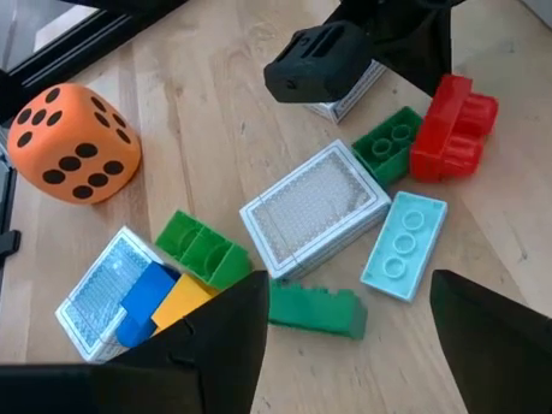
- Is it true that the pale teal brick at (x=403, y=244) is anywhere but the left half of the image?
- Yes
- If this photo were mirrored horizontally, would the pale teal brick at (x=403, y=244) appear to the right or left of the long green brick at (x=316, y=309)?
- Left
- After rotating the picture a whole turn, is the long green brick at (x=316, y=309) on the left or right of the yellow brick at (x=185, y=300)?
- Right
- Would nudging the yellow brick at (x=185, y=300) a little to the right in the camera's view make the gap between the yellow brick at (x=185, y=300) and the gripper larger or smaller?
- Smaller
